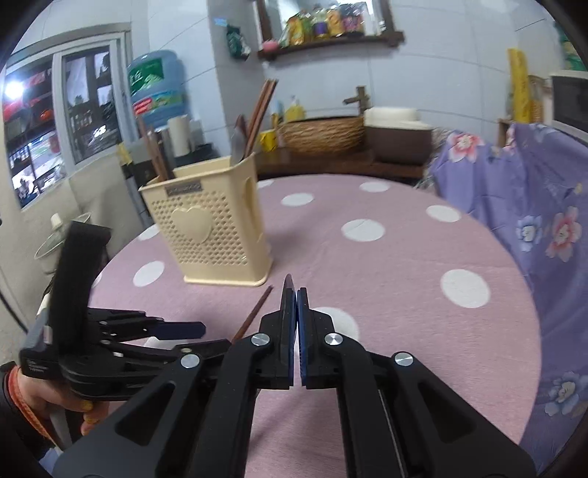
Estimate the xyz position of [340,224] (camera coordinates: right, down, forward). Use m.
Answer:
(0.080, -0.024, 0.395)

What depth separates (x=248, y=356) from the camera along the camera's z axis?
69 millimetres

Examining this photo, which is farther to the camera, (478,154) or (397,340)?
(478,154)

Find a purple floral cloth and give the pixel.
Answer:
(533, 206)

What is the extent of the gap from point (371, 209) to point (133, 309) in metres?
0.459

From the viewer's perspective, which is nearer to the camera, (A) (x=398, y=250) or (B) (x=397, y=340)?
(B) (x=397, y=340)

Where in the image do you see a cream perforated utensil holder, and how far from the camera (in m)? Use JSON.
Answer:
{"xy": [213, 235], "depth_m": 0.254}

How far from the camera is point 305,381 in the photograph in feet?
0.217

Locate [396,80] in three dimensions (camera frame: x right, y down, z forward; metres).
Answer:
(0.503, -0.774, 0.832)

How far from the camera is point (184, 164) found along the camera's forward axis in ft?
2.741

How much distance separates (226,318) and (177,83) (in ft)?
3.582

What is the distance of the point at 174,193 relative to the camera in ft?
0.743

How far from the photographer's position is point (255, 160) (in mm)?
979

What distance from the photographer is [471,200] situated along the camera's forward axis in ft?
1.742

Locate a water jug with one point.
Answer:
(156, 88)

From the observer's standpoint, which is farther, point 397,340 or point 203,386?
point 397,340

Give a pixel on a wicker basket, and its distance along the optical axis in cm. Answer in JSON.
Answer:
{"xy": [323, 132], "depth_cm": 74.7}

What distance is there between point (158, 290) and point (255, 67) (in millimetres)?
1232

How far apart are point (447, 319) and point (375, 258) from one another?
0.443 ft

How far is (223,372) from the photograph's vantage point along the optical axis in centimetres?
6.1

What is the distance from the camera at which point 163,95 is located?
0.731 metres
